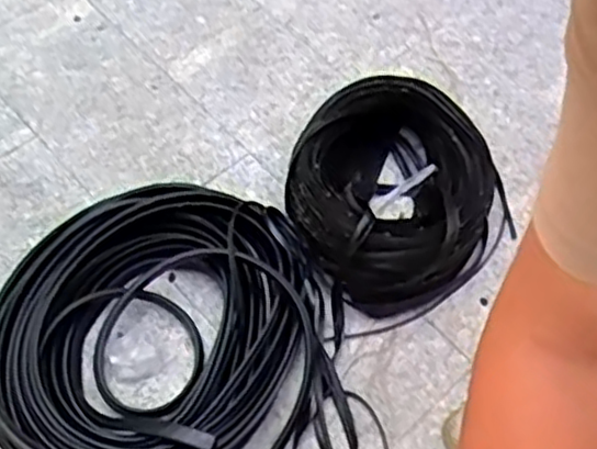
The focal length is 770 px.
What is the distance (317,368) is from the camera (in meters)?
1.32

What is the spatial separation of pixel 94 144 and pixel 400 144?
0.64 m

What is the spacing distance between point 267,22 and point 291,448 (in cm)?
106.3

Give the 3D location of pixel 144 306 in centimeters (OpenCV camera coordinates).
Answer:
(-27.4, 14.6, 137.0)

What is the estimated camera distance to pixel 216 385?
1.25 m

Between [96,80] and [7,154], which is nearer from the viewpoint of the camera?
[7,154]

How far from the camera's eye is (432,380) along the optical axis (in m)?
1.34

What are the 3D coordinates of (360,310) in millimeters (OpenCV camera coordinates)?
(110, 152, 1373)

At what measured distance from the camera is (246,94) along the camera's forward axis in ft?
5.65

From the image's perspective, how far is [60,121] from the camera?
5.420ft

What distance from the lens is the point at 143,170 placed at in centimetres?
153.3

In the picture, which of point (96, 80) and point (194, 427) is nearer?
point (194, 427)

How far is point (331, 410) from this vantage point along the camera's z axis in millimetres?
1286

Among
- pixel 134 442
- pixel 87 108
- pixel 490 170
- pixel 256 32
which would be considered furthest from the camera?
pixel 256 32

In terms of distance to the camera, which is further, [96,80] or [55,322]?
[96,80]

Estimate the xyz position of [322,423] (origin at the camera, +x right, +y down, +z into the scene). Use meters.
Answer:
(0.039, 0.327, 1.272)

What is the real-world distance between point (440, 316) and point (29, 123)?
37.04 inches

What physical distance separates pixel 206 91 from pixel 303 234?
1.507ft

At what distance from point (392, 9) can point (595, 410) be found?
1.64 m

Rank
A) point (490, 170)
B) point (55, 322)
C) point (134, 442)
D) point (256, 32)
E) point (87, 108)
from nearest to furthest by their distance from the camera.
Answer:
1. point (134, 442)
2. point (55, 322)
3. point (490, 170)
4. point (87, 108)
5. point (256, 32)

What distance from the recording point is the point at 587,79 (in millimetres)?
338

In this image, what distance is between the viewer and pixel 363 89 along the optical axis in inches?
60.58

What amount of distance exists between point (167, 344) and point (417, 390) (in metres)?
0.44
